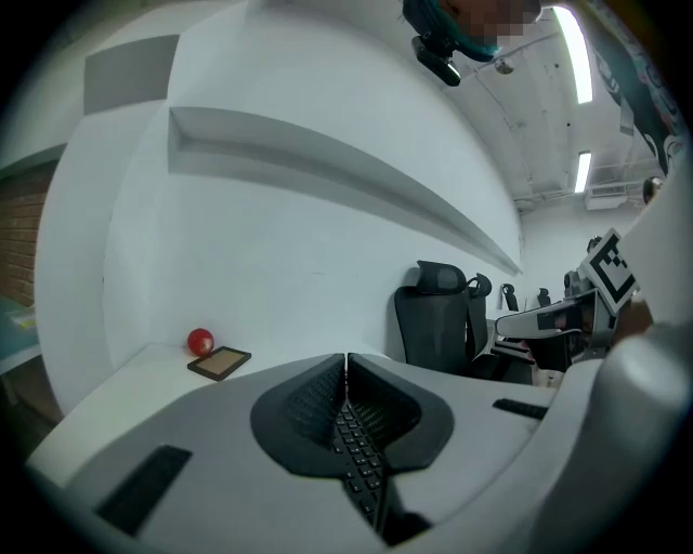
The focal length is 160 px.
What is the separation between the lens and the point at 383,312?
766 millimetres

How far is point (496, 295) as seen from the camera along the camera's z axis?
184.7 cm

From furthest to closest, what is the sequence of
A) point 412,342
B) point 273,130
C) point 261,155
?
point 412,342 → point 261,155 → point 273,130

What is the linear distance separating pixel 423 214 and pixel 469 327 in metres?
0.79

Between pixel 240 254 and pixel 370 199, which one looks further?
pixel 370 199

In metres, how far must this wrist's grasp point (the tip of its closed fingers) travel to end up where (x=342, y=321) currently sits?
0.57

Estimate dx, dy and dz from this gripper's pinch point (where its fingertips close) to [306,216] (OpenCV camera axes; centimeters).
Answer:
(-15.9, -26.9, 46.4)

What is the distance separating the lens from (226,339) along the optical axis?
44.8 cm

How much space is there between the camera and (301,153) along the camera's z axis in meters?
0.51

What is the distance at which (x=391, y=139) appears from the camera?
561 mm

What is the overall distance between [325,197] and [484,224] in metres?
1.35

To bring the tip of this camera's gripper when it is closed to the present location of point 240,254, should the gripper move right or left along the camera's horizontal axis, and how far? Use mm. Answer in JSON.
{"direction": "left", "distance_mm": 353}

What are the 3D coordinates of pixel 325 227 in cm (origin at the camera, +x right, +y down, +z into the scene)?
(-8.6, -18.3, 61.0)

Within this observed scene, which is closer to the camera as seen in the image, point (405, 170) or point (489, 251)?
point (405, 170)

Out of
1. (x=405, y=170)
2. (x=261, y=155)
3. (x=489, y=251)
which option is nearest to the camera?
(x=261, y=155)

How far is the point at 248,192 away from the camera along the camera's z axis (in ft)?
1.54

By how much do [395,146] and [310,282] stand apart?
669 millimetres

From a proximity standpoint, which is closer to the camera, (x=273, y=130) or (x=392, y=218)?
(x=273, y=130)

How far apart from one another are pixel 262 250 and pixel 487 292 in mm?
1517

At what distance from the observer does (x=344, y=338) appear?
2.179 feet

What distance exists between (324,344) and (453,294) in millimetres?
750

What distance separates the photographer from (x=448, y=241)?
3.489 feet

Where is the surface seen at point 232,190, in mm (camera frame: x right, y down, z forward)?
(-385, -282, 443)

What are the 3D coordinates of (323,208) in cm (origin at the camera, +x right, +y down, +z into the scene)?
(-9.5, -26.0, 60.3)

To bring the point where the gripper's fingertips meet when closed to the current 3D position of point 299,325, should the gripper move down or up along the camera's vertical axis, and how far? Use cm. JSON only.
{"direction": "down", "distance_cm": 13.0}

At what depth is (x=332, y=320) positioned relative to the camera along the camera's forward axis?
63.7 centimetres

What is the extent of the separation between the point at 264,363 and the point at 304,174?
713mm
